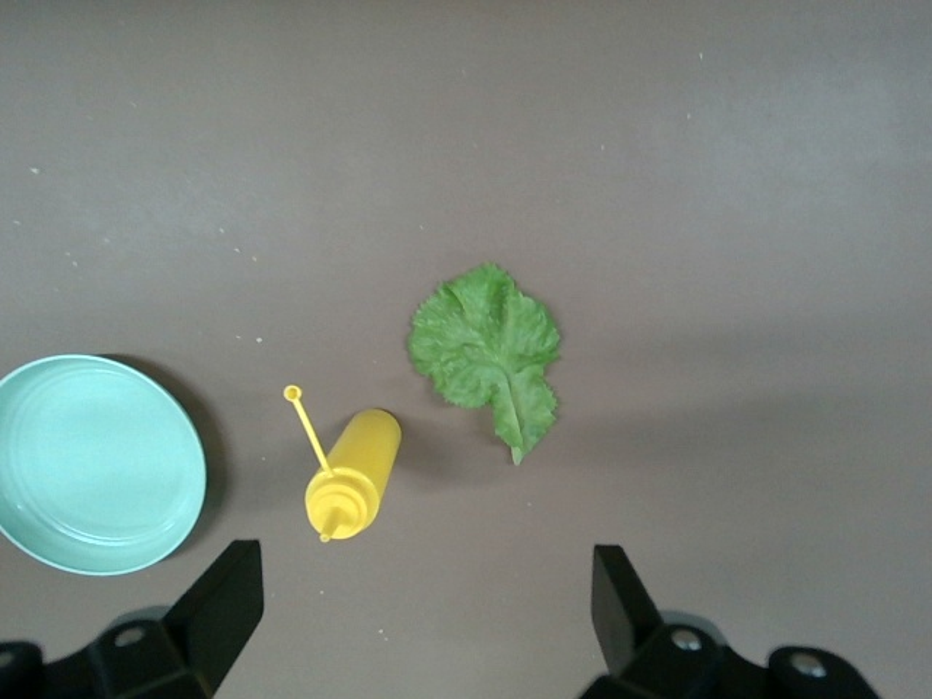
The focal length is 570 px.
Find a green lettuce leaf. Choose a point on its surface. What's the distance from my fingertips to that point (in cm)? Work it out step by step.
Where the fingertips would meet: pixel (432, 557), depth ≈ 16.4 cm
Green lettuce leaf: pixel (484, 341), depth ≈ 47.5 cm
Ahead = object depth - fingertip depth = 47.5 - 16.4 = 31.1 cm
Right of the fingertips ≈ 2.3 cm
Down from the fingertips ≈ -6.9 cm
Total distance = √(ahead² + right² + down²) = √(31.1² + 2.3² + (-6.9)²) = 31.9 cm
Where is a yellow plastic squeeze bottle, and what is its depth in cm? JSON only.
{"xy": [344, 494], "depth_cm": 35.0}
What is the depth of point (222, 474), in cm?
50.6
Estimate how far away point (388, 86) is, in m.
0.448
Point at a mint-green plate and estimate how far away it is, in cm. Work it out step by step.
Pixel: (102, 455)
Edges: (103, 358), (103, 574)
Size in pixels = 574 - 358 = 216 px
Physical size ≈ 19.5 cm
Distance = focal length × physical size / size in pixels = 570 × 19.5 / 216 = 51.5 cm
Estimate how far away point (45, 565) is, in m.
0.521
